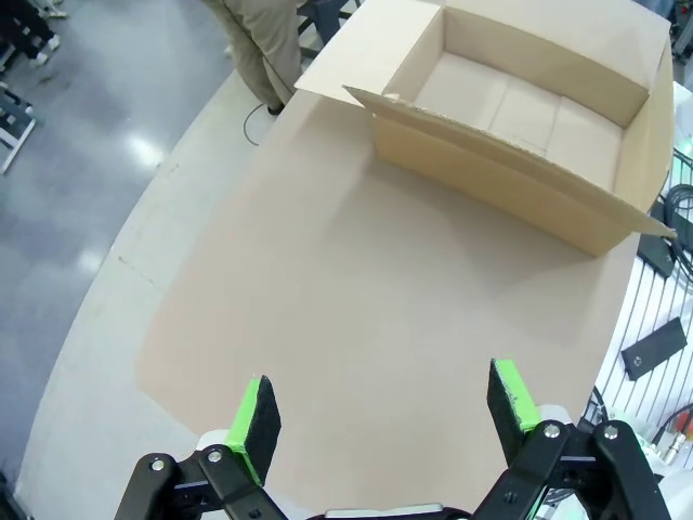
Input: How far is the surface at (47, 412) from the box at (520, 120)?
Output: 228.5 cm.
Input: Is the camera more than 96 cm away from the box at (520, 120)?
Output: Nope.
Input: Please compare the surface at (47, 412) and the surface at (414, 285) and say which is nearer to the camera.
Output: The surface at (414, 285).
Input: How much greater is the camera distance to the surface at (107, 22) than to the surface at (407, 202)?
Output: 190.3 cm.
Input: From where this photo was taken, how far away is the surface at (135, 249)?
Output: 166.3 cm.
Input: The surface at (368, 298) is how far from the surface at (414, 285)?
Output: 6.1 cm.
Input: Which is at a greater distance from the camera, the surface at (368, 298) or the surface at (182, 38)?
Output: The surface at (182, 38).
